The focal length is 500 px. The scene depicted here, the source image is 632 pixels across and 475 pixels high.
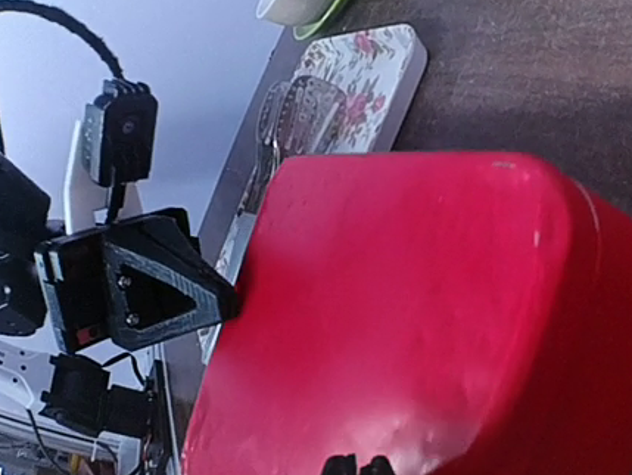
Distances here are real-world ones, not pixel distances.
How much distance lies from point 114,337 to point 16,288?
4.72 inches

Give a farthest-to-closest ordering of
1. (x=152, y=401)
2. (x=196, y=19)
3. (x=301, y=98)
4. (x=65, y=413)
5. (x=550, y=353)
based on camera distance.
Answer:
(x=196, y=19), (x=152, y=401), (x=65, y=413), (x=301, y=98), (x=550, y=353)

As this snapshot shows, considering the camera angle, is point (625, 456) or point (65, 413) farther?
point (65, 413)

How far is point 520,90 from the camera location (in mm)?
196

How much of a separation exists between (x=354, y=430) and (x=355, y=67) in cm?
30.3

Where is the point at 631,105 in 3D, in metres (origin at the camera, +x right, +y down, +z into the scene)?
(0.106, -0.044, 0.141)

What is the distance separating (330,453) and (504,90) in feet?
0.550

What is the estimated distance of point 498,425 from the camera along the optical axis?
80 mm

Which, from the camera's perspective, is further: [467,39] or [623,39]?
[467,39]

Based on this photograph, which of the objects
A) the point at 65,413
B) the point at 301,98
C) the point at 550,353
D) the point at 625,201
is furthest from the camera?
the point at 65,413

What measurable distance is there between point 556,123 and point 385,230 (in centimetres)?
9.2

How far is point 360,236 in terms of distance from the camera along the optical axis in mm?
145

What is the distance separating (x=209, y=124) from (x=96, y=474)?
2.190 feet

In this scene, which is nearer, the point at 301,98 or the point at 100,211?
the point at 100,211

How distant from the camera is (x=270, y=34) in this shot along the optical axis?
2.303ft

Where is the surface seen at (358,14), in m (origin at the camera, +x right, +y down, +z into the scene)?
(0.035, -0.192, 0.401)

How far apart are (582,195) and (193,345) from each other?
511mm

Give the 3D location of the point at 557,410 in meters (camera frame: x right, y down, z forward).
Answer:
(0.046, 0.034, 0.084)

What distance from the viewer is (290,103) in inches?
13.32

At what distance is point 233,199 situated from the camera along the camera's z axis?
572 millimetres

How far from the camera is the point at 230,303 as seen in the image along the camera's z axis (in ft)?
0.739

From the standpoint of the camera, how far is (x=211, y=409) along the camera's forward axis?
0.719ft

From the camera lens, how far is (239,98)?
2.348ft
